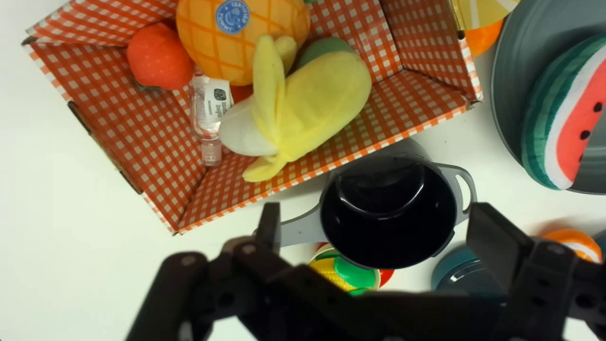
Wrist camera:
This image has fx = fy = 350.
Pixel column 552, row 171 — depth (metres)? 0.298
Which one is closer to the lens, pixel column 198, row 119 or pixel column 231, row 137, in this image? pixel column 231, row 137
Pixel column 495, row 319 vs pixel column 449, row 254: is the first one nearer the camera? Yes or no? Yes
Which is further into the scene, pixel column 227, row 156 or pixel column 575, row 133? pixel column 227, row 156
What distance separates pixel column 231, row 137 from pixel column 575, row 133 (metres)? 0.277
